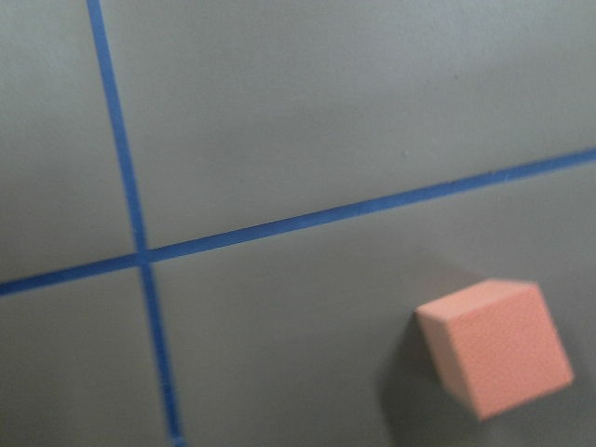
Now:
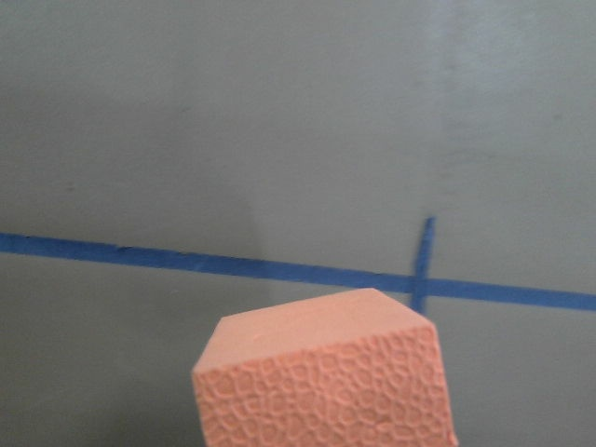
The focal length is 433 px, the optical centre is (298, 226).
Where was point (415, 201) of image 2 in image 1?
out of view
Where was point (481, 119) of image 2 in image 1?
out of view
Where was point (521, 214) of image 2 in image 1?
out of view
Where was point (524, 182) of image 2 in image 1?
out of view
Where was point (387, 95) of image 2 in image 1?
out of view
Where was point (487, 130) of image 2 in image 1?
out of view
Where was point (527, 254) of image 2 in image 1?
out of view
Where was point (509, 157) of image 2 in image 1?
out of view
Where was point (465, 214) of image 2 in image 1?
out of view
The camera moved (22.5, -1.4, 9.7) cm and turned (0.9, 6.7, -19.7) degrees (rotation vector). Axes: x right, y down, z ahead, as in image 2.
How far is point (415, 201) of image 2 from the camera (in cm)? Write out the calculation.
Same point in image 1: out of view, so can't triangulate
Depth ≈ 27.3 cm
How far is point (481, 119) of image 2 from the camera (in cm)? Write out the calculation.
Same point in image 1: out of view, so can't triangulate
Depth ≈ 27.9 cm
